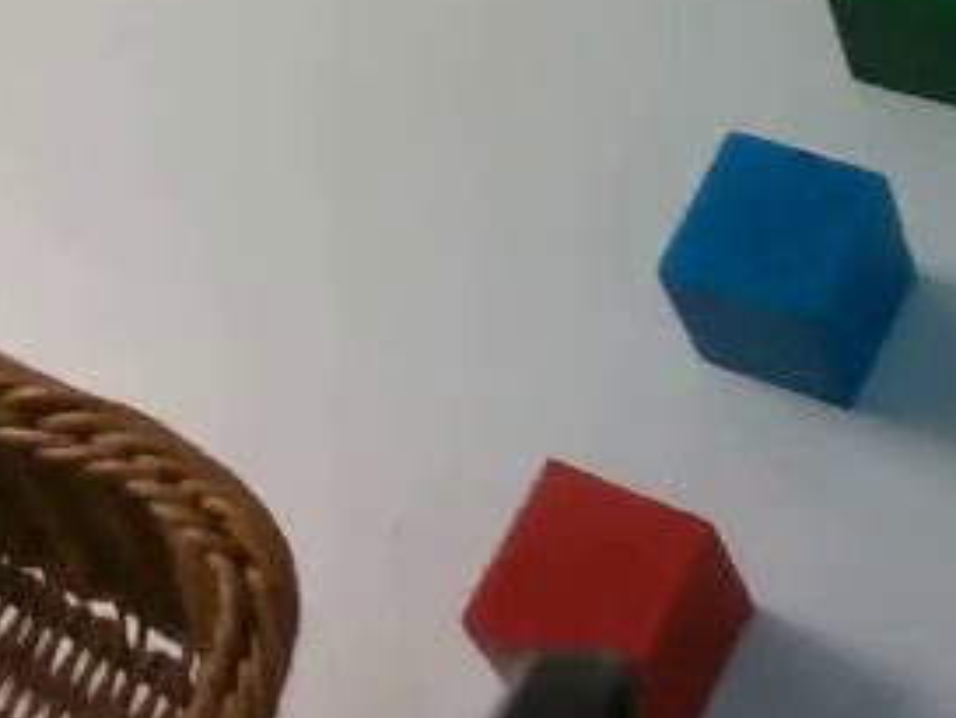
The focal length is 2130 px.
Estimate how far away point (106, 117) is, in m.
0.73
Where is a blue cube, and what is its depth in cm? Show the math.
Position in the image: (789, 267)
Edges: (678, 229), (901, 304)
Size in the image = √((901 − 678)² + (304 − 229)²) = 235 px
Physical size ≈ 6.8 cm
Depth = focal length × physical size ÷ size in the image = 2130 × 6.8 ÷ 235 = 61.6 cm
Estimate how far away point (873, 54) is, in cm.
64.5
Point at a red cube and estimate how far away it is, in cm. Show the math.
Position in the image: (600, 565)
Edges: (505, 543), (722, 664)
Size in the image = √((722 − 505)² + (664 − 543)²) = 248 px
Physical size ≈ 6.5 cm
Depth = focal length × physical size ÷ size in the image = 2130 × 6.5 ÷ 248 = 55.8 cm
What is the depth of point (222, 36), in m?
0.74
